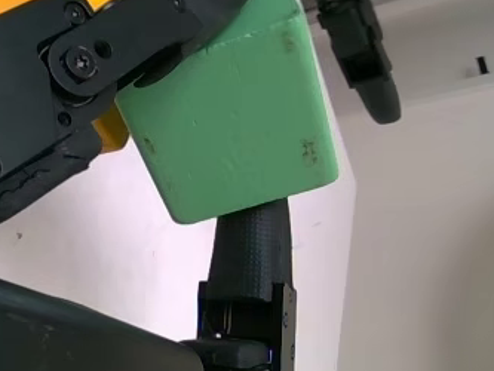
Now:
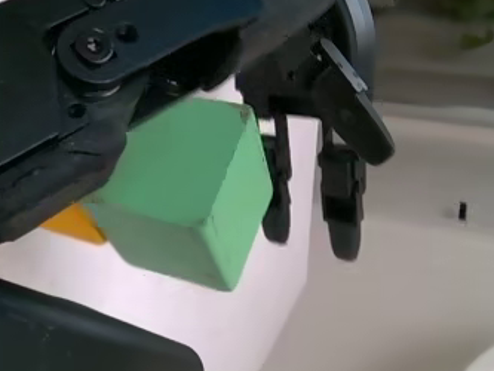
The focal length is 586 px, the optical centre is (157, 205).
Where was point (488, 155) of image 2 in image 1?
[485, 1]
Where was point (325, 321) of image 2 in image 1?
[391, 223]
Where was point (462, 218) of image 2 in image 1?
[484, 72]
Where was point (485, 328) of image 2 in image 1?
out of view
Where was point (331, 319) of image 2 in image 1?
[396, 220]
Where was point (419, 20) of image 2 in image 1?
out of view
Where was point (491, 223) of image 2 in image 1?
out of view
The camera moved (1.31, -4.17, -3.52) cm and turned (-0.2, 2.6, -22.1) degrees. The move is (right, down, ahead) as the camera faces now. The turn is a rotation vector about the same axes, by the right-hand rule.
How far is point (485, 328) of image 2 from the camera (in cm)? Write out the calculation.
Match in image 1: out of view, so can't triangulate
Depth by eye ≈ 100.2 cm
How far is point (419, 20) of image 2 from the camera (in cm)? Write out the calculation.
Match in image 1: out of view, so can't triangulate
Depth by eye ≈ 143.7 cm
